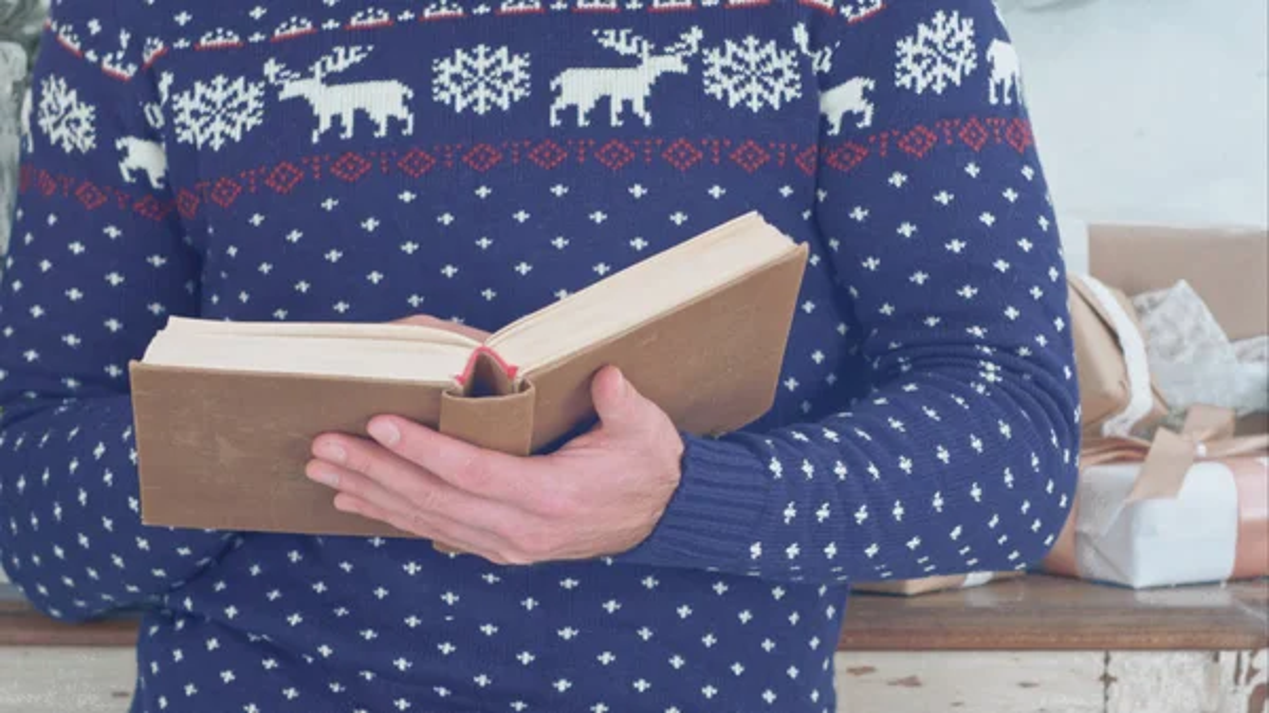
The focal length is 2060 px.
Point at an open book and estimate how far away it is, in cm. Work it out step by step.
Pixel: (455, 379)
Edge pixels: (138, 449), (792, 303)
Apparent span = sqrt((792 - 138)**2 + (449 - 303)**2) = 670 px
Real span ~ 35.7 cm
Distance from the camera = focal length * real span / apparent span = 2060 * 35.7 / 670 = 109.8 cm
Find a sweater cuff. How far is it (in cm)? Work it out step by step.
Pixel: (707, 510)
Edge pixels: (667, 565), (749, 451)
Apparent span = sqrt((749 - 667)**2 + (565 - 451)**2) = 140 px
Real span ~ 8.1 cm
Distance from the camera = focal length * real span / apparent span = 2060 * 8.1 / 140 = 119.2 cm
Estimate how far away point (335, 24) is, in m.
1.37
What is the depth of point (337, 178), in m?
1.35
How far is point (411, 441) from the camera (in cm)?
107.9
